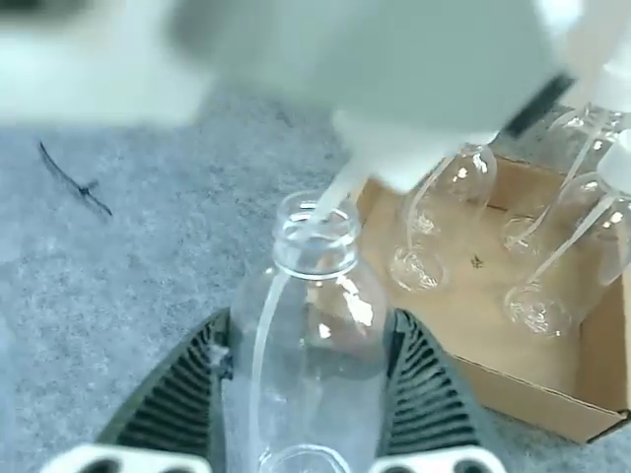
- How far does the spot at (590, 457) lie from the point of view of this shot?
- about 210 mm
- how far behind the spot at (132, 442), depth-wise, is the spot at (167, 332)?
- about 166 mm
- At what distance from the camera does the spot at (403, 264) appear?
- about 282 mm
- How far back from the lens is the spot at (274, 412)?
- about 118 mm
